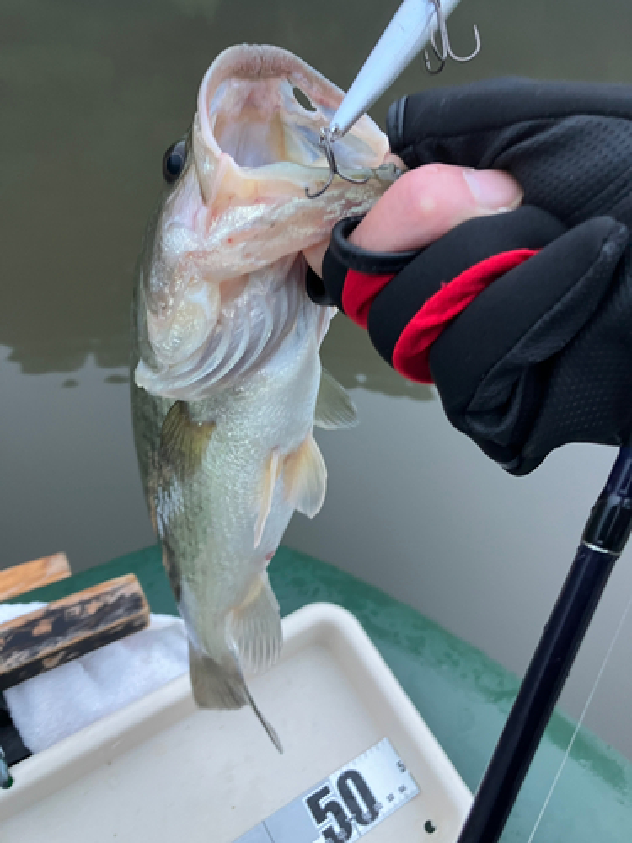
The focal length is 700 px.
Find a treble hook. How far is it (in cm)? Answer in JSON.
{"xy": [331, 161], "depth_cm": 24.7}
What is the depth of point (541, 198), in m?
0.22
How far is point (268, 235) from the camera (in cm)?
27.3
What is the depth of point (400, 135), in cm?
24.4
